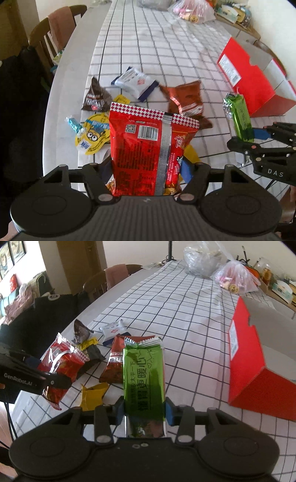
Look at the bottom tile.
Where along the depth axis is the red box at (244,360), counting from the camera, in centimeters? 17.4cm
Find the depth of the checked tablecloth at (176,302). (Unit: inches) 15.6in
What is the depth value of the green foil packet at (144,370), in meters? 0.132m
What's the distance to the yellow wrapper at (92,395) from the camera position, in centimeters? 20.2cm
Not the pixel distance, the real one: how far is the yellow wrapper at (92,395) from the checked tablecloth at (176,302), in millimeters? 364mm
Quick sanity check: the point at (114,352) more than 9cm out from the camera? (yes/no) Yes
